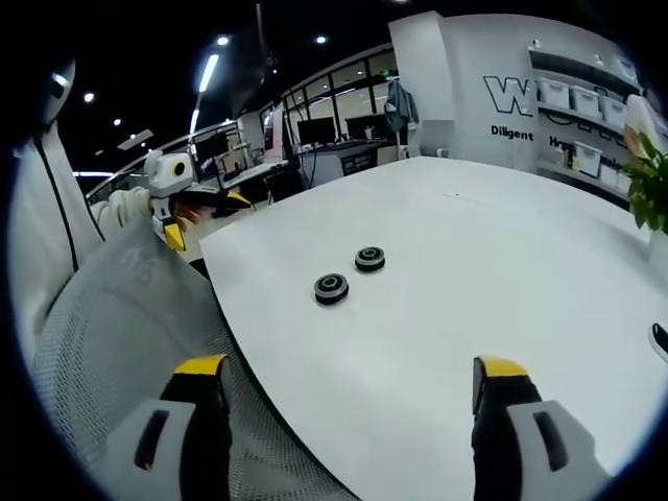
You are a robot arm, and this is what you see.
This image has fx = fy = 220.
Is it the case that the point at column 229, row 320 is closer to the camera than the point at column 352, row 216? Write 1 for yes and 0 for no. 1
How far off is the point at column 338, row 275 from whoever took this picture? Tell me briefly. Close to 28.2 centimeters.
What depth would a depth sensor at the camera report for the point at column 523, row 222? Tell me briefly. I'd estimate 35.5 centimeters.
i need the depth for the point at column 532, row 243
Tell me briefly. Approximately 29.1 centimeters.
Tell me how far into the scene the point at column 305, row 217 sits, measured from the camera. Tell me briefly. 53.0 centimeters.
